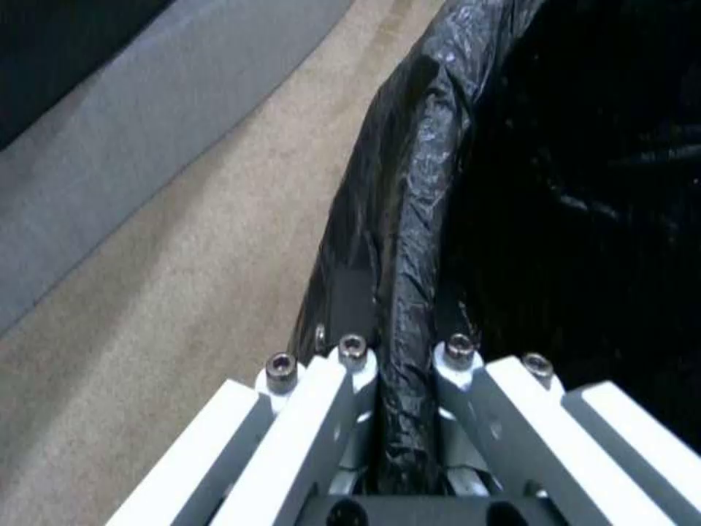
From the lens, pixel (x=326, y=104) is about 27 inches away.
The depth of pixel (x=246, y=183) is 23 inches.
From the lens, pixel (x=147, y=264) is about 19 inches away.
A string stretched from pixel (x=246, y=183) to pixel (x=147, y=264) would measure 7 inches.
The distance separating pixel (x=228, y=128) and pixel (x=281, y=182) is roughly 5 inches.
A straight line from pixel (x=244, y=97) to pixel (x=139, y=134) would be 8 inches long.
